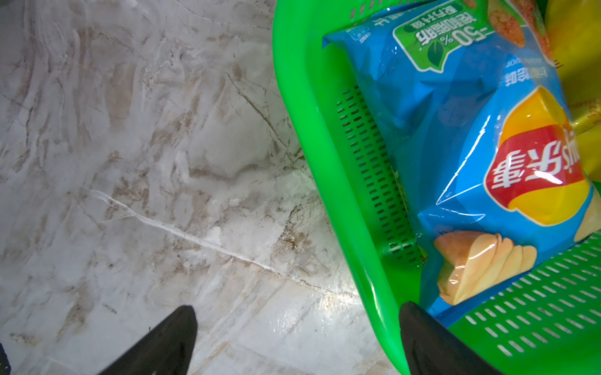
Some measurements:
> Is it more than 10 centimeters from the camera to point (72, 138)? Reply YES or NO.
YES
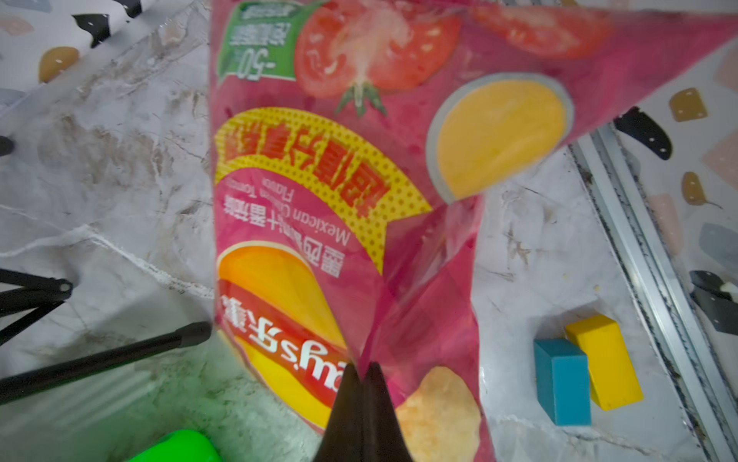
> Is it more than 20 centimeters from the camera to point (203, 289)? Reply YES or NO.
YES
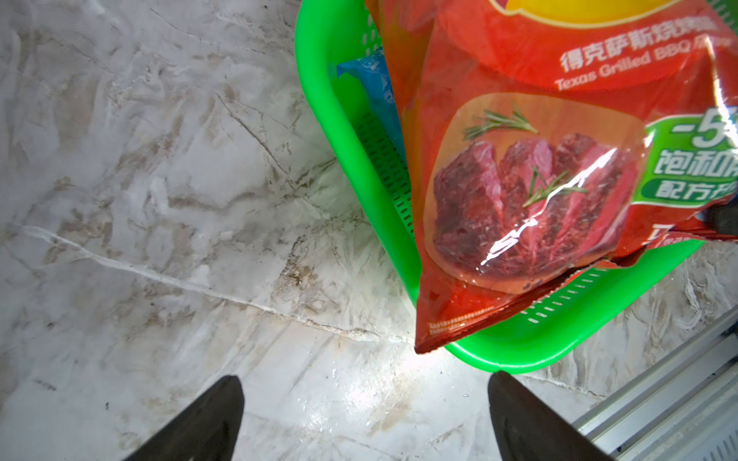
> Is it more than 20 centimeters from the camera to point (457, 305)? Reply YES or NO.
NO
